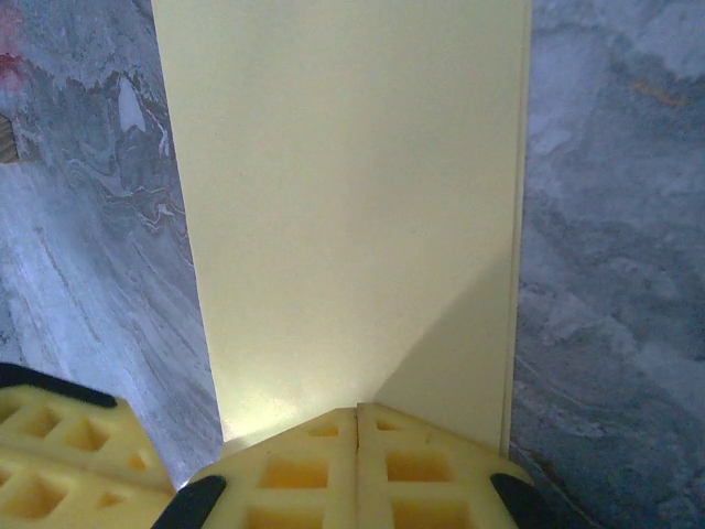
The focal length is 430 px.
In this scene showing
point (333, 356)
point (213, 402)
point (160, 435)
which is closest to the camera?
point (333, 356)

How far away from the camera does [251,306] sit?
11.7cm

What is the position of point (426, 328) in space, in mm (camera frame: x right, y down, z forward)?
(13, 11, 76)

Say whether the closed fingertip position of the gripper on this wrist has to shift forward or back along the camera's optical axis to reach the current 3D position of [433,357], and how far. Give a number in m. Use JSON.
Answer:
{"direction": "back", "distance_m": 0.017}

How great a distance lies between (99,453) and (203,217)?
6.7 centimetres

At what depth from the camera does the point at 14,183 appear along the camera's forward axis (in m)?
0.330

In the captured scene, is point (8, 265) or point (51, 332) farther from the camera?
point (8, 265)

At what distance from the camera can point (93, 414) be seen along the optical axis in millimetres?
117

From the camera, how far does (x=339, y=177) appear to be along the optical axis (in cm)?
8.2

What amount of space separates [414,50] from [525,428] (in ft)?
0.201

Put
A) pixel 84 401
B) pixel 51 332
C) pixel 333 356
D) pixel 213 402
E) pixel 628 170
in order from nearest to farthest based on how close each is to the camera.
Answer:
pixel 628 170 < pixel 333 356 < pixel 84 401 < pixel 213 402 < pixel 51 332

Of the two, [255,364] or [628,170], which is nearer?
[628,170]

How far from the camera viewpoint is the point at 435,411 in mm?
79

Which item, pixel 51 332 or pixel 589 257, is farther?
pixel 51 332

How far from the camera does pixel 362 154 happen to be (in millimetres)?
77

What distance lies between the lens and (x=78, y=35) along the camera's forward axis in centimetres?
16.3

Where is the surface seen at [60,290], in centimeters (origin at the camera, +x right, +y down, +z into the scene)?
(-20.9, 1.8, 30.2)

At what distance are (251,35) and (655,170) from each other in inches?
3.15

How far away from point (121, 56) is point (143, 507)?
0.441 feet

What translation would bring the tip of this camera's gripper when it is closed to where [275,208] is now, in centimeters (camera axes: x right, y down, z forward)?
(-1.9, -4.8, 0.6)

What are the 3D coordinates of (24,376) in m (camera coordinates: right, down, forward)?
(-0.095, 0.032, 0.123)

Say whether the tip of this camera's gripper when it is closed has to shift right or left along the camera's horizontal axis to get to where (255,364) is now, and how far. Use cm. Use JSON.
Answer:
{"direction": "left", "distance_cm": 2.9}

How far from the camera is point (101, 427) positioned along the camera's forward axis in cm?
11.6

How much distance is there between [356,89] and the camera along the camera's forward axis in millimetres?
75

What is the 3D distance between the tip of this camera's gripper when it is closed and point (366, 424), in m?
0.014

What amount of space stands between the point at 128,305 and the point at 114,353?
0.057 m
